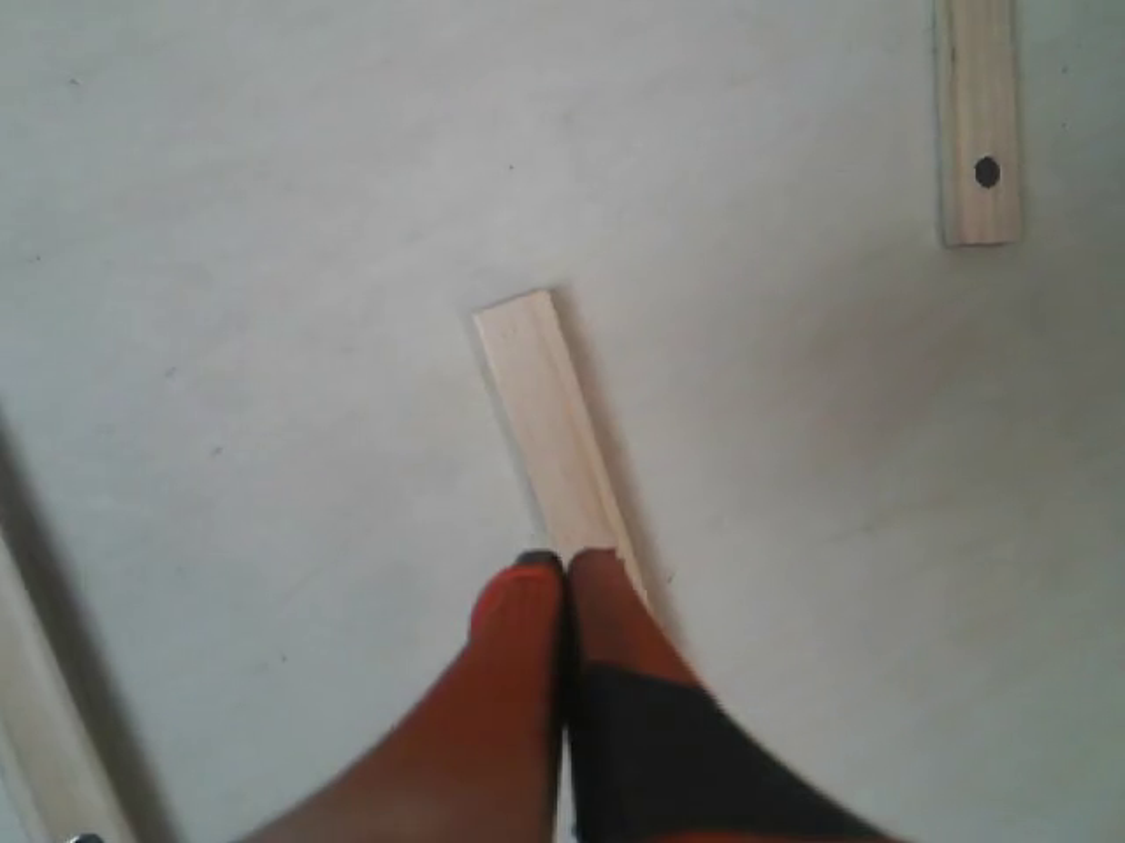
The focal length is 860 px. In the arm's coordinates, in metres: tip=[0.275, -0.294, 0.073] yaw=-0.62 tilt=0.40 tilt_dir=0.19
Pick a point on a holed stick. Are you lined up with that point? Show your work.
Holed stick: at (978, 106)
Going straight down, the gripper lands at: (470, 501)
Gap right in the image ≈ 0.124 m
Gap up in the image ≈ 0.092 m
Image right, in the arm's axes = (cos(yaw), sin(yaw)) = (cos(-0.62), sin(-0.62)) = (0.814, -0.581)
Image up, in the arm's axes = (-sin(yaw), cos(yaw)) = (0.581, 0.814)
Move = gap right * image right + gap up * image up = 0.124 * (0.814, -0.581) + 0.092 * (0.581, 0.814) = (0.154, 0.003) m
Goal = tip + move = (0.275, -0.294) + (0.154, 0.003) = (0.429, -0.291) m
Distance to move = sqrt(0.154^2 + 0.003^2) = 0.154 m
Lined up (within 0.02 m)? 0.154 >= 0.02, so no
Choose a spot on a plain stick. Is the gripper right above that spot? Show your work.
Plain stick: at (549, 411)
Going straight down, the gripper lands at: (470, 501)
Gap right in the image ≈ 0.018 m
Gap up in the image ≈ 0.019 m
Image right, in the arm's axes = (cos(yaw), sin(yaw)) = (cos(-0.62), sin(-0.62)) = (0.814, -0.581)
Image up, in the arm's axes = (-sin(yaw), cos(yaw)) = (0.581, 0.814)
Move = gap right * image right + gap up * image up = 0.018 * (0.814, -0.581) + 0.019 * (0.581, 0.814) = (0.026, 0.005) m
Goal = tip + move = (0.275, -0.294) + (0.026, 0.005) = (0.301, -0.289) m
Distance to move = sqrt(0.026^2 + 0.005^2) = 0.026 m
Lined up (within 0.02 m)? 0.026 >= 0.02, so no
